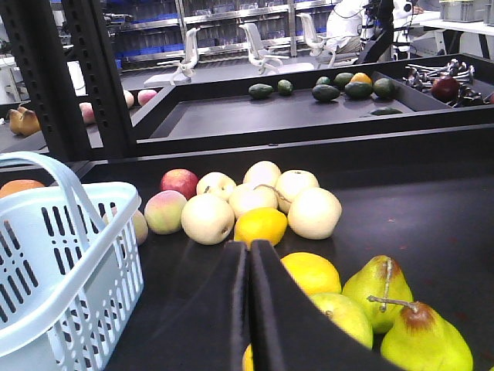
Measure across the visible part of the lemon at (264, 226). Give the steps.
Physical size ≈ 8.0 cm
Opposite edges: (235, 228), (286, 225)
Size in pixels = √((286 − 235)² + (228 − 225)²) = 51 px
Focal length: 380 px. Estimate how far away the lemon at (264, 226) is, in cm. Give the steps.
Distance from the camera = focal length × physical size / size in pixels = 380 × 8.0 / 51 = 59.6 cm
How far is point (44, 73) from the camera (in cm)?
82.4
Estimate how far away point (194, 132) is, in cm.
116.8
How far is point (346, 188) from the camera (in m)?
0.748
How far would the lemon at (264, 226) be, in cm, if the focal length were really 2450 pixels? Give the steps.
Distance from the camera = focal length × physical size / size in pixels = 2450 × 8.0 / 51 = 384.3 cm
